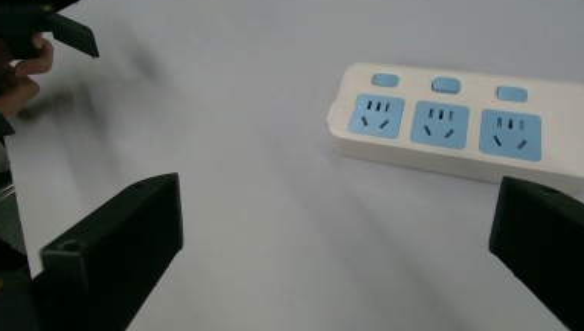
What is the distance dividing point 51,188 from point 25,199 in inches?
1.01

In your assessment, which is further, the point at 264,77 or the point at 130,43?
the point at 130,43

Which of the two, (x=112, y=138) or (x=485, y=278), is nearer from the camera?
(x=485, y=278)

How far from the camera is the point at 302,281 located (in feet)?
0.724

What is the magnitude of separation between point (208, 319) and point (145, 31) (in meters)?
0.326

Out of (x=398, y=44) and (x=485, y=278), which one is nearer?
(x=485, y=278)

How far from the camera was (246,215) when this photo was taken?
251mm

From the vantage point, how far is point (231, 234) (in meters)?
0.248

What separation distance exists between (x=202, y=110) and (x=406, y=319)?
237mm

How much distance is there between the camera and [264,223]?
0.245 m

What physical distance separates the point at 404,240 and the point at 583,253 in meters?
0.154

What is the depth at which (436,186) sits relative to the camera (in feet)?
0.744

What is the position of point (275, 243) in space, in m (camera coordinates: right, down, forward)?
(-0.012, 0.055, 0.237)

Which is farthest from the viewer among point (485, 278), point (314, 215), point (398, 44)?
point (398, 44)

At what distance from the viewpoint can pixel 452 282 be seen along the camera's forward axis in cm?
19.9

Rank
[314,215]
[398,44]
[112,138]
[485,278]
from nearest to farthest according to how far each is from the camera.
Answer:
[485,278], [314,215], [398,44], [112,138]

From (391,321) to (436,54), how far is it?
0.701 ft

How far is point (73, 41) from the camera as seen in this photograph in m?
0.287

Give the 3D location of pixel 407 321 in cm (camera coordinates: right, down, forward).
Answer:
(6.9, 9.3, 19.6)

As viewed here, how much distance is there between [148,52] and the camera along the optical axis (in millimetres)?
366

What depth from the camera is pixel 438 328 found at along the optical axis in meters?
0.191

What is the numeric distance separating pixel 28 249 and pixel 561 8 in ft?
1.621

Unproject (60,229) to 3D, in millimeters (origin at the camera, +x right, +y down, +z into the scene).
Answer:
(-196, 54, 286)
